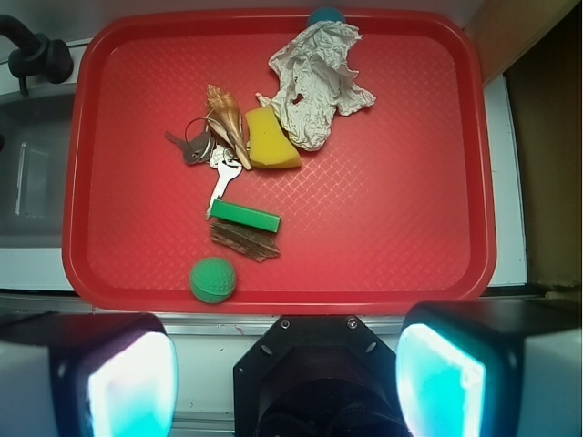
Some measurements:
depth at pixel (x=257, y=96)	12.5 inches
the shell at (x=226, y=114) camera distance	12.0 inches
the green block at (x=244, y=215) distance from the blue ball at (x=325, y=15)	8.9 inches
viewer distance to the yellow sponge at (x=270, y=146)	12.0 inches
depth of the green block at (x=244, y=215)	11.6 inches
